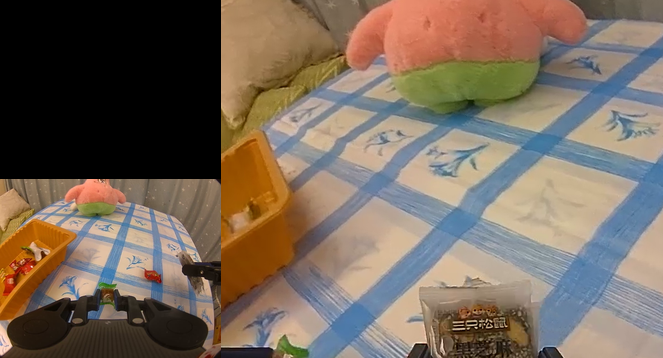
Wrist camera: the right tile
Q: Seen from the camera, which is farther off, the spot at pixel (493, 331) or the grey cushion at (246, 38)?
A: the grey cushion at (246, 38)
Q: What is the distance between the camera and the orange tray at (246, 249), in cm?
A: 34.9 cm
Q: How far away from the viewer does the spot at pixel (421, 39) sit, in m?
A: 0.430 m
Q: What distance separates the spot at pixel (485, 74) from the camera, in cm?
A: 44.3 cm
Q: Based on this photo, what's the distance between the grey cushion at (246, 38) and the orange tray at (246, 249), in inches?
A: 44.2 in
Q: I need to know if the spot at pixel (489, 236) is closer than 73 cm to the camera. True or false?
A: true
